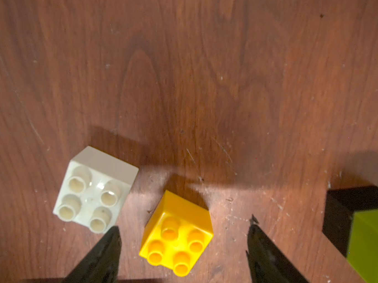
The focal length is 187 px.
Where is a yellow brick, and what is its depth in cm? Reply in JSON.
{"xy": [178, 235], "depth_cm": 10.4}
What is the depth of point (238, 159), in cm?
11.3
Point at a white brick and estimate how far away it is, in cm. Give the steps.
Position in the image: (96, 186)
Edge pixels: (64, 178), (123, 204)
Size in the image = √((123 - 64)² + (204 - 178)²) = 64 px
Actual size ≈ 3.1 cm
Depth = focal length × actual size / size in the image = 187 × 3.1 / 64 = 9.1 cm
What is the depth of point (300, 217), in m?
0.125
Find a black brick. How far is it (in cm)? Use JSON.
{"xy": [346, 210], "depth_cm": 10.6}
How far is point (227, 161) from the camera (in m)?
0.113
